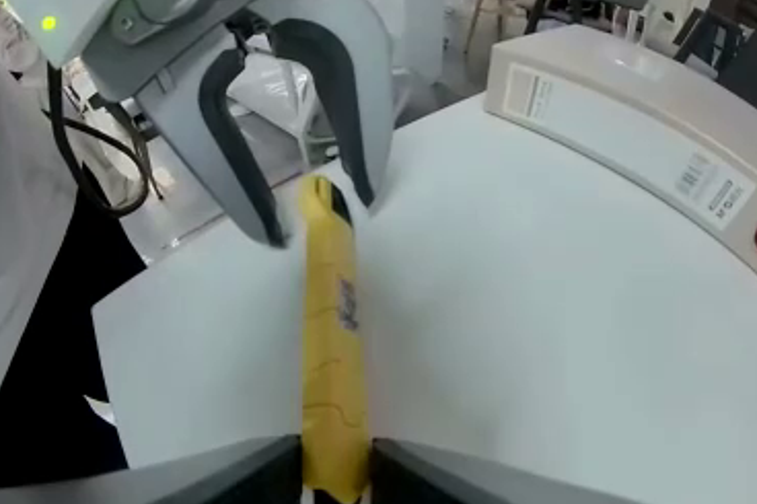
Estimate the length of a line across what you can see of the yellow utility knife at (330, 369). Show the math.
Real size ≈ 2.4 cm
Opposite edges: (302, 370), (360, 369)
Size in pixels = sqrt((360 - 302)^2 + (370 - 369)^2) = 58 px
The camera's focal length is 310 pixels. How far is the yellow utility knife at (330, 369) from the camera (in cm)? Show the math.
Distance from the camera = focal length * real size / size in pixels = 310 * 2.4 / 58 = 12.8 cm
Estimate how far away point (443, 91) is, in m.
1.364
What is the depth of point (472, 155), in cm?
19.7
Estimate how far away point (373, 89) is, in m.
0.123
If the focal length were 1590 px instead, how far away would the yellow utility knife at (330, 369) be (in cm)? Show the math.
Distance from the camera = focal length * real size / size in pixels = 1590 * 2.4 / 58 = 65.8 cm
